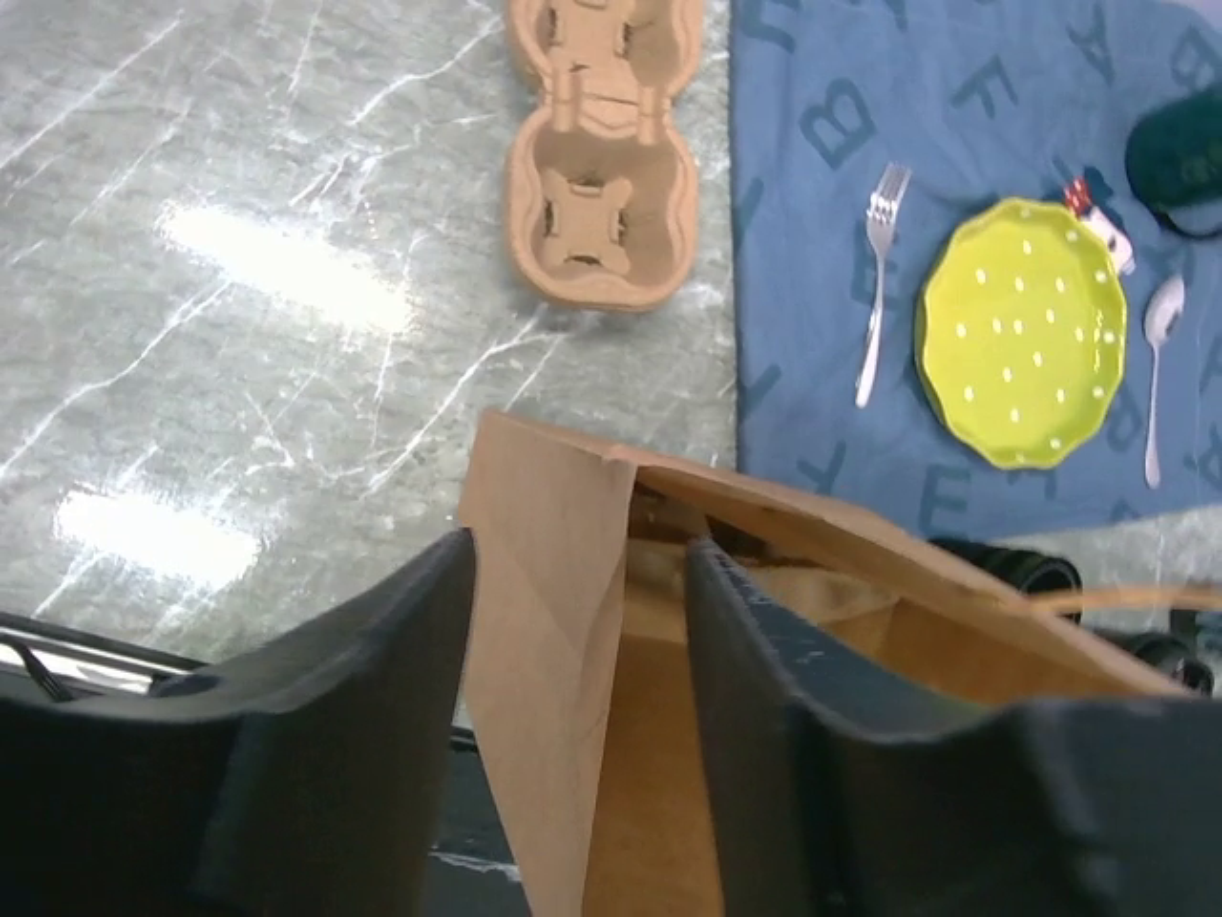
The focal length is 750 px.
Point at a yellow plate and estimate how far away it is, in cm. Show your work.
Location: (1020, 316)
Edge pixels: (1021, 199), (1021, 467)
Size in the image = 467 - 199 = 268 px
Actual size ≈ 19.5 cm
Distance from the camera = focal length × actual size / size in the image = 750 × 19.5 / 268 = 54.6 cm
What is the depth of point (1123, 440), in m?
0.608
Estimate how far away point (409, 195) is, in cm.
42.2
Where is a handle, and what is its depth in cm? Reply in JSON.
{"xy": [1152, 428], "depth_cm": 61.8}
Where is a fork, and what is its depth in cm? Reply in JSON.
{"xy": [888, 195], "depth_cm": 51.7}
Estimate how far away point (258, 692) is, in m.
0.072
